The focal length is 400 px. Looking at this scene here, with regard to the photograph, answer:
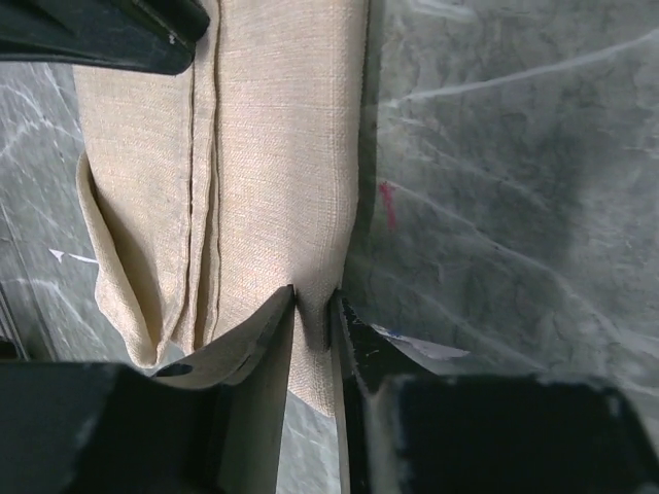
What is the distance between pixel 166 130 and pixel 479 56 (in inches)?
4.94

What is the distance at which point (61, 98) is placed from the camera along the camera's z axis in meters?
0.235

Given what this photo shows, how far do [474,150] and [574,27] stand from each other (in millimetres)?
34

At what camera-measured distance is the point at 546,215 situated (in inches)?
4.09

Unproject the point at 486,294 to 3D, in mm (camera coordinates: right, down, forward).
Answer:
(47, 13, 119)

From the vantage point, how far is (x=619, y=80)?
8.8 cm

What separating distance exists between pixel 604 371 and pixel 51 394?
0.123 meters

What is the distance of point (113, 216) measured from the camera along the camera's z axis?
0.205 meters

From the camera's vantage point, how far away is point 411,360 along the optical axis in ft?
0.269

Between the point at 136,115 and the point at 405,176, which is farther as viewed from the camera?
the point at 136,115

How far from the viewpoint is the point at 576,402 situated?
32mm

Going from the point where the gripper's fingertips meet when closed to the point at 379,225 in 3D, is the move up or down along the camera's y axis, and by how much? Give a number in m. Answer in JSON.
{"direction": "up", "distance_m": 0.026}

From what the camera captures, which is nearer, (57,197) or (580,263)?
(580,263)

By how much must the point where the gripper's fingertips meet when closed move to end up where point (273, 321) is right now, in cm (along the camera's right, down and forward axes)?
(-0.9, 0.1, -4.3)

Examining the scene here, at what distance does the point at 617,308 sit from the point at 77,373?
0.115m

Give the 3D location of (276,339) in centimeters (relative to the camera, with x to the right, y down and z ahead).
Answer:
(-1.2, 2.1, 9.5)

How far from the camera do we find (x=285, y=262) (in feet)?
0.489

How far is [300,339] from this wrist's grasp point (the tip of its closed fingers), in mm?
17

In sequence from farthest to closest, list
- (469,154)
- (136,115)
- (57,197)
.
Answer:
(57,197) → (136,115) → (469,154)

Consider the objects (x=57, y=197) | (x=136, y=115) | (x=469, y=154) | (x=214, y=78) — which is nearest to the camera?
(x=469, y=154)

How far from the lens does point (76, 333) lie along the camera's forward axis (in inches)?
13.14

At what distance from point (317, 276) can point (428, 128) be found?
0.059 meters

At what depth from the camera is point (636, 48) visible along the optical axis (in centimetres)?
8.5

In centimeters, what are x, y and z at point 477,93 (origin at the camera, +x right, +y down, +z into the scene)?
(3.9, -4.1, 10.5)

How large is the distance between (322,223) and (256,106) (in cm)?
4.9

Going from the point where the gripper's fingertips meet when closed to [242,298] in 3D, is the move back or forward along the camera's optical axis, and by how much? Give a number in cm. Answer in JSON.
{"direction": "forward", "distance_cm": 1.9}
